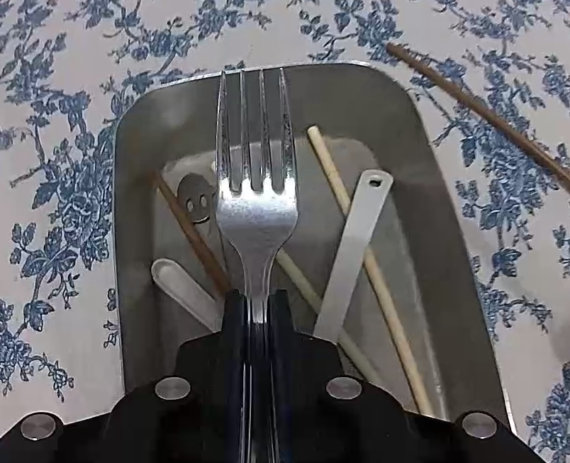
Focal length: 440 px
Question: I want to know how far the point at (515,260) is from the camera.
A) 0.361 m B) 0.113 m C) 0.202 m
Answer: C) 0.202 m

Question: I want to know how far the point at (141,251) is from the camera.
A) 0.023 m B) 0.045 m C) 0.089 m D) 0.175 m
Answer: D) 0.175 m

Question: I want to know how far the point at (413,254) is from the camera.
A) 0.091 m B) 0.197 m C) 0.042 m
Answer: B) 0.197 m

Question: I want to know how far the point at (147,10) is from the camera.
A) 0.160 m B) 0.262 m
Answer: B) 0.262 m

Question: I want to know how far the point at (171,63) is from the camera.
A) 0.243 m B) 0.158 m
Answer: A) 0.243 m

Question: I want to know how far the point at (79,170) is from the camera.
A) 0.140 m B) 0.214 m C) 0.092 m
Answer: B) 0.214 m

